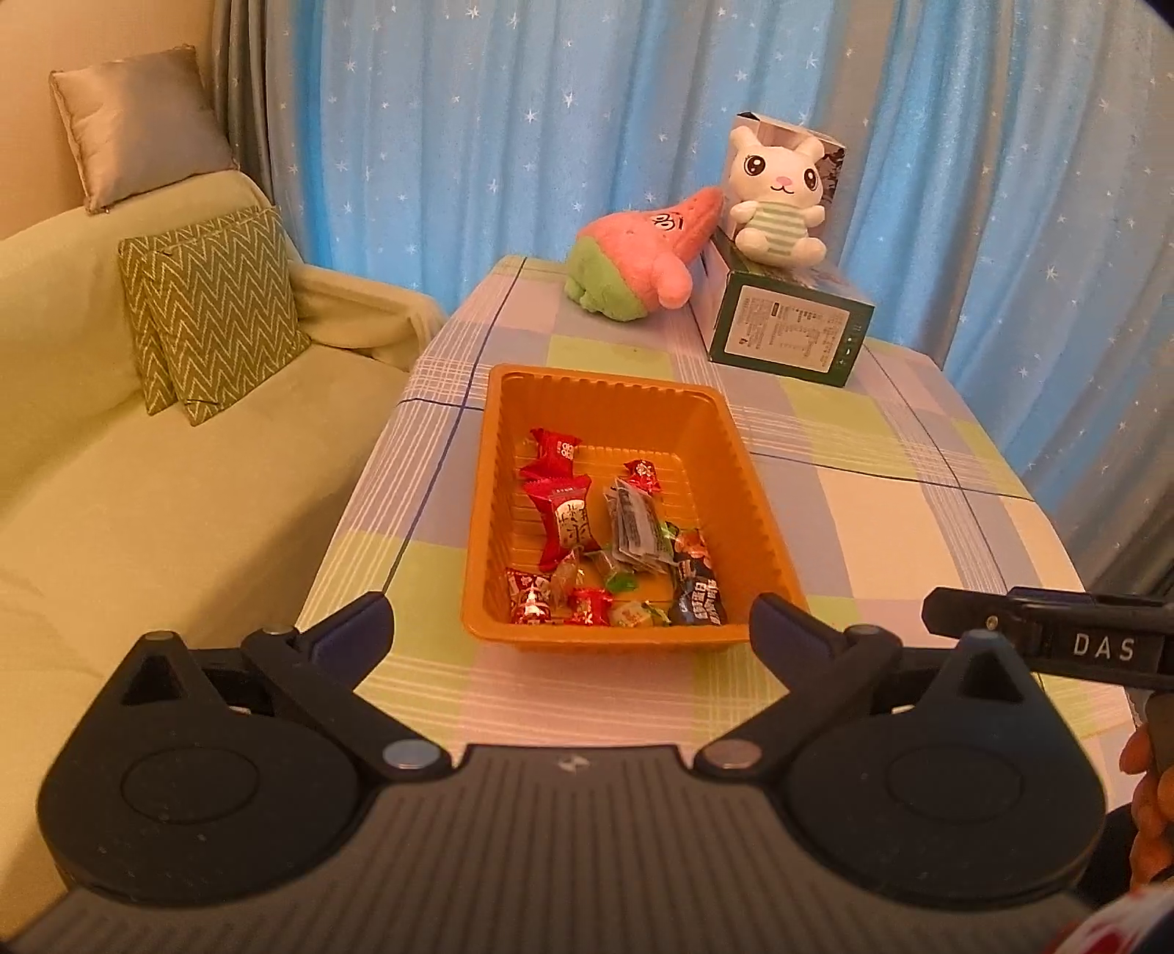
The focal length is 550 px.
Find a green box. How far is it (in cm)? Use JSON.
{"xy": [800, 323], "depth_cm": 62.8}
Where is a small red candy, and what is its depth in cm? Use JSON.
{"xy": [556, 448], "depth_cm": 45.8}
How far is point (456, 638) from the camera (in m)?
0.342
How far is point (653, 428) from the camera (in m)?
0.505
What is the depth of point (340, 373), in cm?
112.7
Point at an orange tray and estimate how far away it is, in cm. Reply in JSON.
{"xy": [674, 425], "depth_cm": 50.5}
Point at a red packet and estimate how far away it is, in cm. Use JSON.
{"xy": [560, 501], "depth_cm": 39.0}
